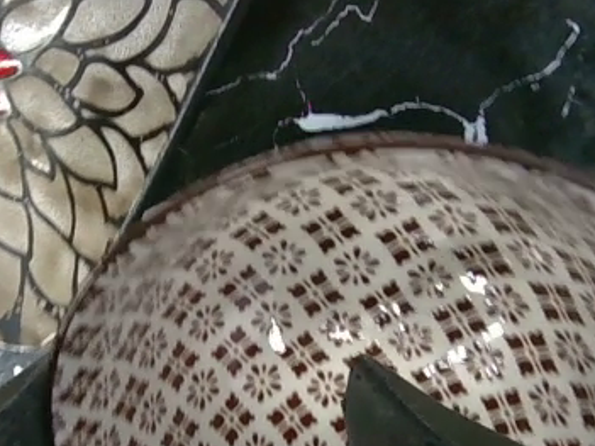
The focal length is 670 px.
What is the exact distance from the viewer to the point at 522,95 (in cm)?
15.1

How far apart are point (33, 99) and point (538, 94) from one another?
0.108m

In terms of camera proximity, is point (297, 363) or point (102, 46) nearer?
point (102, 46)

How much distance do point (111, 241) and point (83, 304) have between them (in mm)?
40

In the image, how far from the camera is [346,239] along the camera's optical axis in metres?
0.148

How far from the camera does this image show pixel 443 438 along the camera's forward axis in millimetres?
94

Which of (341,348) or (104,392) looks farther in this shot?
(341,348)

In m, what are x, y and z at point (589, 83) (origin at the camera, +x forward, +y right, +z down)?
(0.150, 0.061, -0.029)

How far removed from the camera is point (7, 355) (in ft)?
0.597

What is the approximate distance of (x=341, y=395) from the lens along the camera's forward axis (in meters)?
0.167

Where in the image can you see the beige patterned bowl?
(414, 373)

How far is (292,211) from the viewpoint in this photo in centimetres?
14.1

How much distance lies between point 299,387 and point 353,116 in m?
0.066

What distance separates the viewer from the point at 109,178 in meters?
0.137

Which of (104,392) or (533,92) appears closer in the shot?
(104,392)

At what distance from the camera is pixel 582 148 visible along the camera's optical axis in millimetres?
155

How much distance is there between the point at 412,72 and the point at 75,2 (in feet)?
0.235

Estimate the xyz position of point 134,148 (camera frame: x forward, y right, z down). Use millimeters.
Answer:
(133, -33, -15)
